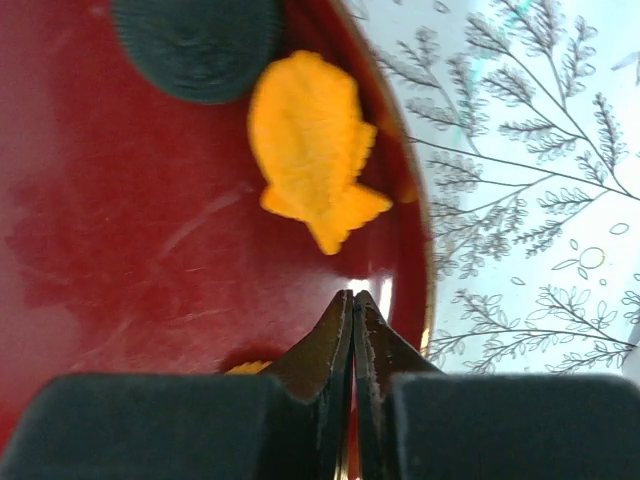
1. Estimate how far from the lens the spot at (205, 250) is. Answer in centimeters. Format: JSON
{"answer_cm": 16.3}
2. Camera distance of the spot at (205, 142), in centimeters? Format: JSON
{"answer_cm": 14.7}
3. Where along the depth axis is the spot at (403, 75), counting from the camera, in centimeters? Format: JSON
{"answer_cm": 13.4}
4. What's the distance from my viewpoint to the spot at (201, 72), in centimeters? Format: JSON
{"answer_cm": 12.6}
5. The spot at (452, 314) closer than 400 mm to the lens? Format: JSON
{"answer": true}
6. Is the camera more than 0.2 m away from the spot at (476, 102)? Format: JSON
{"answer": false}
